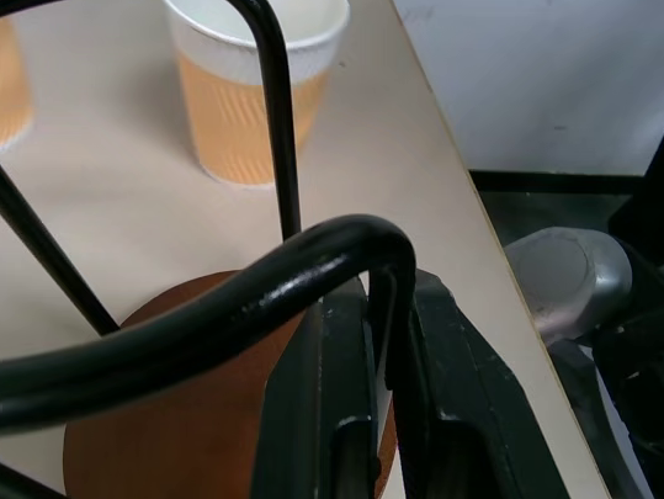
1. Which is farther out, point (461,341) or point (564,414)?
Point (564,414).
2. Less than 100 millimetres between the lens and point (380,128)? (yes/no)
No.
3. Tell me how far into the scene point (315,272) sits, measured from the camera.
55 millimetres.
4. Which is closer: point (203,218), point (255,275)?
Point (255,275).
